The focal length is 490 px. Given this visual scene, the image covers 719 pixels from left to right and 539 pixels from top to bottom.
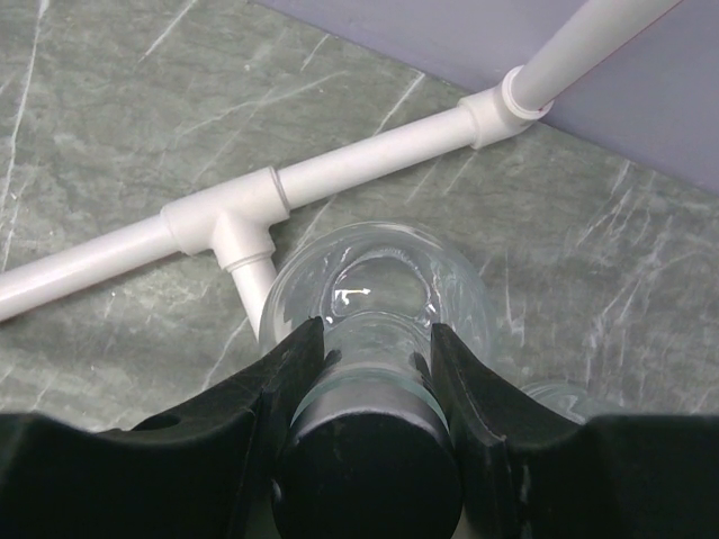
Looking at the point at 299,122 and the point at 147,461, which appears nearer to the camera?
the point at 147,461

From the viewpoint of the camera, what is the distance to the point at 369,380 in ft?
0.311

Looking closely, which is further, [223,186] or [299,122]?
[299,122]

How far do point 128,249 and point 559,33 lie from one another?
25.6 centimetres

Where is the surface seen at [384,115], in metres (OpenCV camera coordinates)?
(0.017, -0.104, 0.328)

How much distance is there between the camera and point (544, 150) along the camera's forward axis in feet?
1.098

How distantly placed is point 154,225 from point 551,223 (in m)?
0.257

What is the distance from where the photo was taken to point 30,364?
0.311m

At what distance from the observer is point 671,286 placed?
340 mm

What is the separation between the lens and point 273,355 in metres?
0.111

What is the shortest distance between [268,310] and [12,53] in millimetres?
224

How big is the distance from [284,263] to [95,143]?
0.139 meters

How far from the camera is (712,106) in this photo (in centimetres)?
25.7

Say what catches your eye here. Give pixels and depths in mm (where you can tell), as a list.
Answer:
- upright clear glass bottle (371, 271)
- held bottle (374, 349): 125 mm

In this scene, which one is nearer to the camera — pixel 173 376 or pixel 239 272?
pixel 239 272

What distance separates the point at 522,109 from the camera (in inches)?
11.12

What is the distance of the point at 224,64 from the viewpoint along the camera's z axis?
32.1 cm

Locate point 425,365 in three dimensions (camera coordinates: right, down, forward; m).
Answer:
(0.018, 0.025, 0.128)
